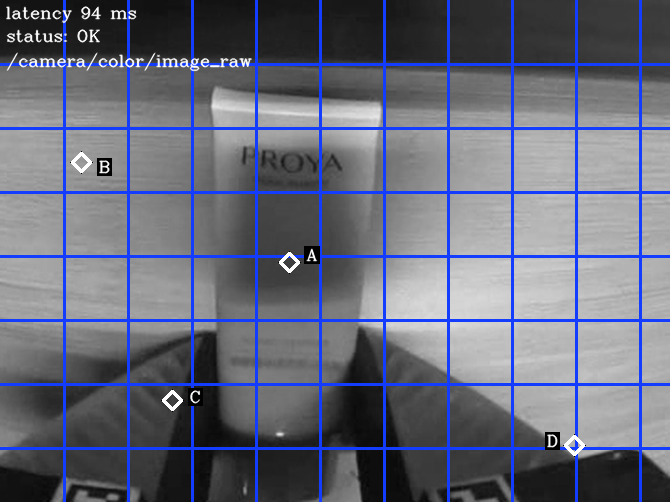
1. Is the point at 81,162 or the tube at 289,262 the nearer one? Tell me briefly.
The tube at 289,262 sits closer.
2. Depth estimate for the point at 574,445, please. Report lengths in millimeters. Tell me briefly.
Its depth is about 171 millimeters.
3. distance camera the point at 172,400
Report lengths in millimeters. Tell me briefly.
119 millimeters from the camera.
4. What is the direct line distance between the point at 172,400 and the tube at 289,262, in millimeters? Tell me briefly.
47 millimeters or so.
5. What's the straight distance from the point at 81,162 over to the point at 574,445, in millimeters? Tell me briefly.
That's roughly 197 millimeters.
